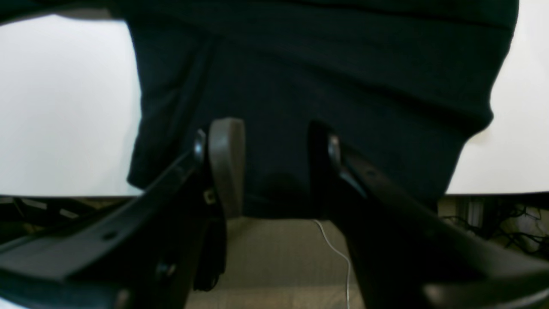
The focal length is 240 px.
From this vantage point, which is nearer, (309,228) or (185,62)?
(185,62)

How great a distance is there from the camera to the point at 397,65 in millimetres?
152

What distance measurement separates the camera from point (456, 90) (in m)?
0.155

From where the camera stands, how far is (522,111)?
0.164m

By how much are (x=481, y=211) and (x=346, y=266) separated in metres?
0.576

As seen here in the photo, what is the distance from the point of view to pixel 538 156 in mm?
167

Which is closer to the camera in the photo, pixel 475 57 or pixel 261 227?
pixel 475 57

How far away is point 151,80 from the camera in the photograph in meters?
0.138

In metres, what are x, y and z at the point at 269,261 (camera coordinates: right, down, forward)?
(-0.021, 0.407, 0.900)

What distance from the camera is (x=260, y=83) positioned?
0.480 feet

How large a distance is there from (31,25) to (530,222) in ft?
4.884

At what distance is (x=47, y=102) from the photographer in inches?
5.35

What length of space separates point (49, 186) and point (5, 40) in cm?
8.9

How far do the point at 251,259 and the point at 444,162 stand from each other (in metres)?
0.860

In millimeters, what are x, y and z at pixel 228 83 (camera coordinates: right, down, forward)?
(-29, -44, 145)

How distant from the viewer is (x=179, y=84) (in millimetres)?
141

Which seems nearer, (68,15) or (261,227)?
(68,15)

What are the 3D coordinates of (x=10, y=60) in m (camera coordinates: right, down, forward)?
(-0.155, -0.055, 0.134)

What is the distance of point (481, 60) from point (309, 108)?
12.4 cm

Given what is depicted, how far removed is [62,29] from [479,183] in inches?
11.22

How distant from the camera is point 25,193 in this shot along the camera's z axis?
0.448ft
